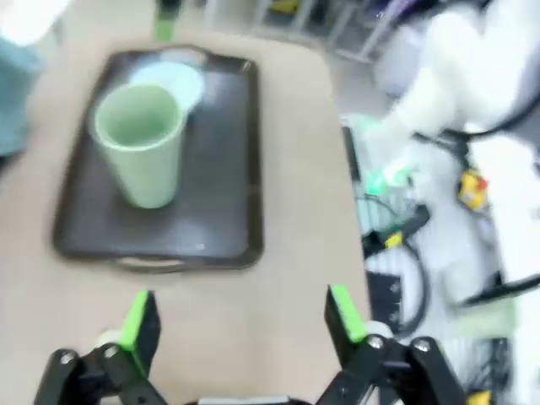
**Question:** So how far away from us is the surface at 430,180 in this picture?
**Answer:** 73.4 cm

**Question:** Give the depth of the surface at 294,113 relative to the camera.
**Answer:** 53.4 cm

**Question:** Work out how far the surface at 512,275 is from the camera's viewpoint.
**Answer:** 61.7 cm

